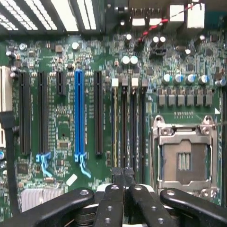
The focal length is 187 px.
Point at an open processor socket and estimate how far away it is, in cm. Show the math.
Pixel: (184, 156)
Endpoints: (158, 157), (217, 156)
Apparent size = √((217 − 158)² + (157 − 156)²) = 59 px
Actual size ≈ 6.8 cm
Depth = focal length × actual size / apparent size = 187 × 6.8 / 59 = 21.6 cm
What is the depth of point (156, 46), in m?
0.21
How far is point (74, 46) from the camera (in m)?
0.21
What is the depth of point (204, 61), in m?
0.21
